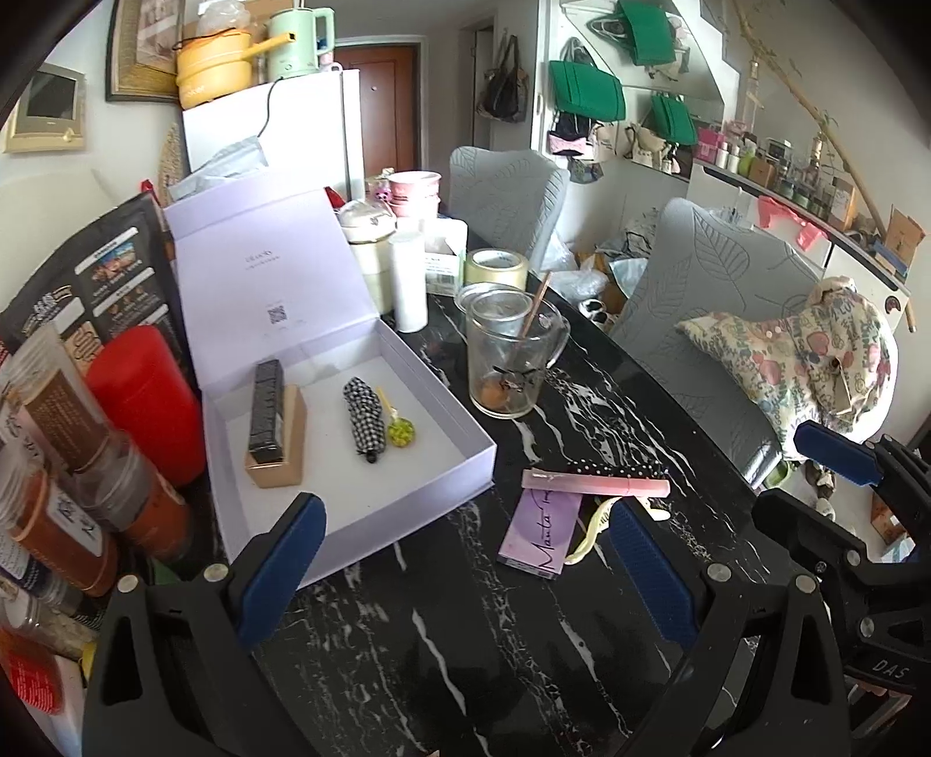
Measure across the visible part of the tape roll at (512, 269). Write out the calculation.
Actual size: about 9.9 cm
Edge pixels: (465, 265), (528, 271)
Size in pixels = sqrt((528 - 465)^2 + (271 - 265)^2) = 63 px
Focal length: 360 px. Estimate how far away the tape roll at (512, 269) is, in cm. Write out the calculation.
Depth = focal length * actual size / size in pixels = 360 * 9.9 / 63 = 56.6 cm
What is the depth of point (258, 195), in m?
0.360
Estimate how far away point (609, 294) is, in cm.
178.4
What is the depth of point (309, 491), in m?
0.296
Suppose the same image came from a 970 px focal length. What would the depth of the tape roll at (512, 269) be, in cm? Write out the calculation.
Depth = focal length * actual size / size in pixels = 970 * 9.9 / 63 = 152.4 cm
